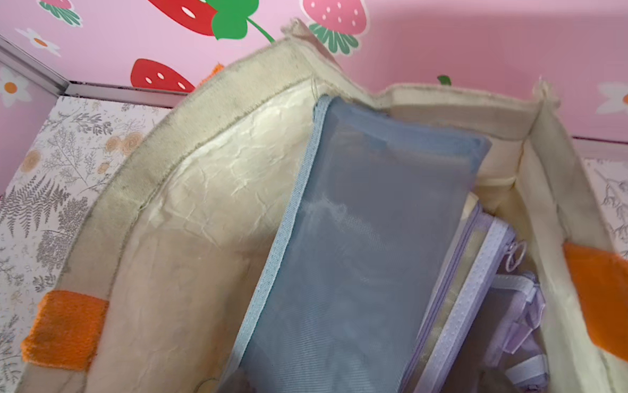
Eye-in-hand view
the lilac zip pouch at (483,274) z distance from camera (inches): 8
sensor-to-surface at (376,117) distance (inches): 6
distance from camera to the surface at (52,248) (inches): 23
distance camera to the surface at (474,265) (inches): 9
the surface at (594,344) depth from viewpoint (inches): 5
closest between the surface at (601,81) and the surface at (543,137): surface at (543,137)
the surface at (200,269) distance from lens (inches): 12
